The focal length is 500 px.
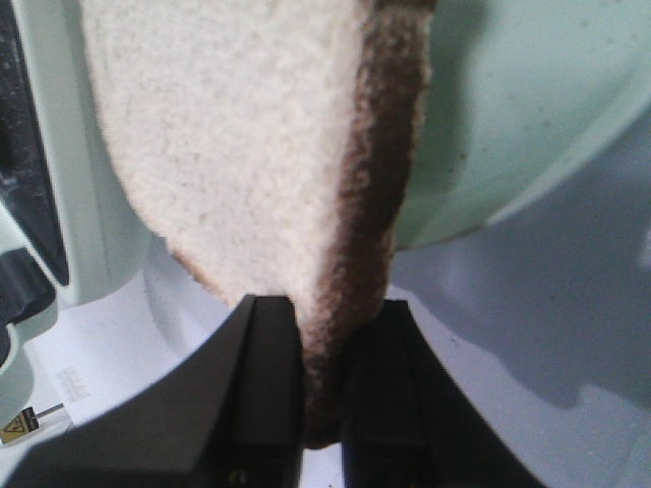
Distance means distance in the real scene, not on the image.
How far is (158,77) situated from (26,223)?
0.170 metres

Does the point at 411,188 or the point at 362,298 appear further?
the point at 411,188

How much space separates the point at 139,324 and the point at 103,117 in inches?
7.69

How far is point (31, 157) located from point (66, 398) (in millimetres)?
516

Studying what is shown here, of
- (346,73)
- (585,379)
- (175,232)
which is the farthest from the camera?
(175,232)

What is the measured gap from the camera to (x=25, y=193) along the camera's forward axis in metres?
0.252

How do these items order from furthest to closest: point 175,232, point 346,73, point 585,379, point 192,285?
point 192,285 > point 175,232 > point 585,379 > point 346,73

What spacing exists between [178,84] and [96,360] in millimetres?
403

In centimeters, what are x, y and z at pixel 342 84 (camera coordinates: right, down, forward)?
(0.3, -2.2, 7.9)

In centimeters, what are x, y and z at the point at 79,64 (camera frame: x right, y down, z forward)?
(-9.1, -5.9, 18.8)

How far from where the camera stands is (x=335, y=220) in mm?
88

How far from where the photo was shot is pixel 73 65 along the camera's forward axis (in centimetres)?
18.6

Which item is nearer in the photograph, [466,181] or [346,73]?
[346,73]

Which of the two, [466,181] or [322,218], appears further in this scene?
[466,181]

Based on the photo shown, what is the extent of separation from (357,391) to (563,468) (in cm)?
7.7

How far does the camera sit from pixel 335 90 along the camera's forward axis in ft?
0.263

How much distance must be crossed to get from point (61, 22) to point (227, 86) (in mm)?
100

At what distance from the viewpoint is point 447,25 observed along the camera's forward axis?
114 millimetres

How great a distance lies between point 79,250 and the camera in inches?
8.45

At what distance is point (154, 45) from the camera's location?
14.1 cm

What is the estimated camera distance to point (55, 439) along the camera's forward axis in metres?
0.067

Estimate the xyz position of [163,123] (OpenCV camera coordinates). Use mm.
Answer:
(-49, -30, 153)

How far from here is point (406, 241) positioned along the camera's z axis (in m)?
0.145
